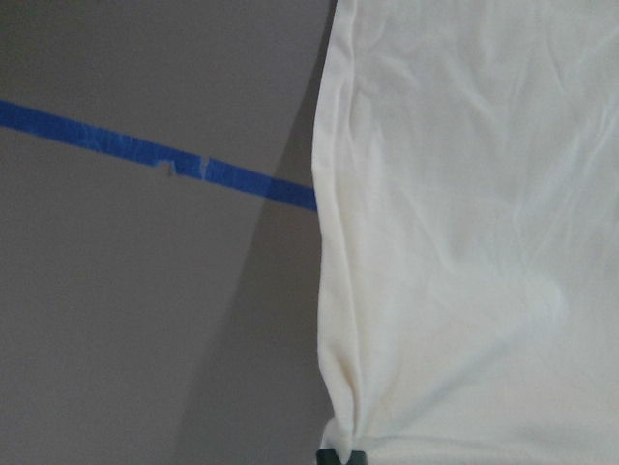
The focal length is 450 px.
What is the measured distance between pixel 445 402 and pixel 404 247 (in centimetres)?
7.5

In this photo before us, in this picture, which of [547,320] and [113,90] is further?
[547,320]

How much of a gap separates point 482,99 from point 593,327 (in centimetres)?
14.1

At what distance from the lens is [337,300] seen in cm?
19.1

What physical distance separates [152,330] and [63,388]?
0.048m

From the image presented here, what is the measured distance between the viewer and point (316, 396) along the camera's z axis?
22.8 centimetres

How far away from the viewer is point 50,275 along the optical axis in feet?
0.648

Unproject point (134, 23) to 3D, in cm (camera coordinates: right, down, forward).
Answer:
(-7.2, -8.7, 18.6)

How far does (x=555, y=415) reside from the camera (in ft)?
0.777

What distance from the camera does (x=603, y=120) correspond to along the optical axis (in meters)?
0.225

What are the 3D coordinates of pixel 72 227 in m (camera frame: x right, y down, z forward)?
(-0.104, -0.003, 0.196)

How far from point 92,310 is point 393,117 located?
0.534 feet

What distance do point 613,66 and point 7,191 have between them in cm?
28.5

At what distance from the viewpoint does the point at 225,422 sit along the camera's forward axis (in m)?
0.222

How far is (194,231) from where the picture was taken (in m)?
0.205

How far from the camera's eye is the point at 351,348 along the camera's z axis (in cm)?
18.1

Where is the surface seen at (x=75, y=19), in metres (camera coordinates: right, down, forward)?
(-0.095, -0.087, 0.182)

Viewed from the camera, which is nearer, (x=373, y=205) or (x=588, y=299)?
(x=373, y=205)

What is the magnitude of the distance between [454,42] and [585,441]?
221 millimetres

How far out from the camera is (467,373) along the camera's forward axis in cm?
21.6
